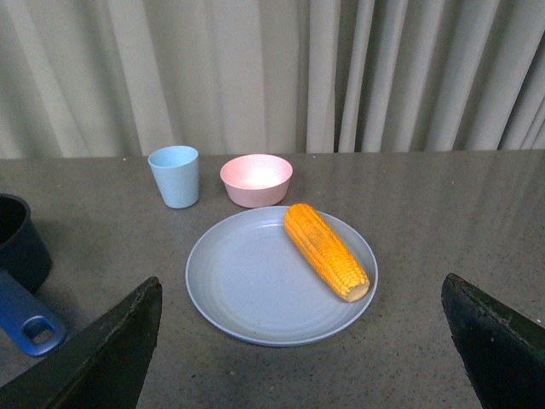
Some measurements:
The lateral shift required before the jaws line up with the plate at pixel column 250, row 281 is 35 mm left.
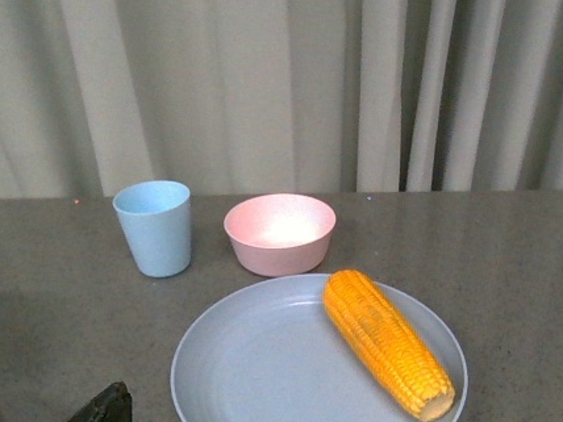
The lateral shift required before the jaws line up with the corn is 48 mm right.
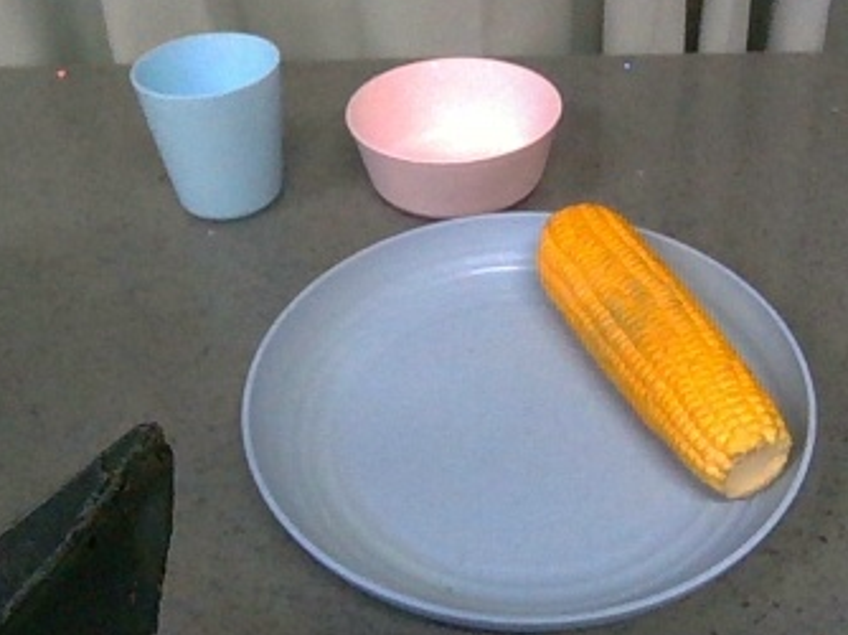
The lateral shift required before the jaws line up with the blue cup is 157 mm left.
